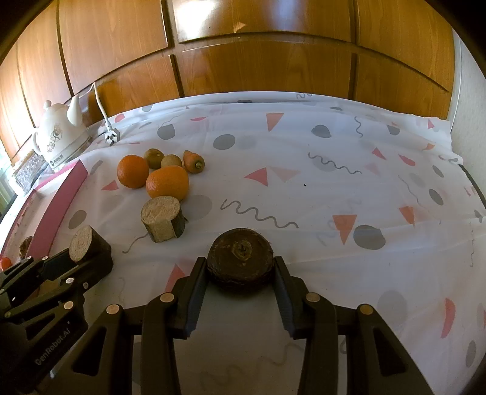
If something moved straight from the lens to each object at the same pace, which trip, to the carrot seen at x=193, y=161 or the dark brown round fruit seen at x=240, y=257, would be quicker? the dark brown round fruit
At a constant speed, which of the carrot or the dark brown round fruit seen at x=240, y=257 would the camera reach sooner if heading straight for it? the dark brown round fruit
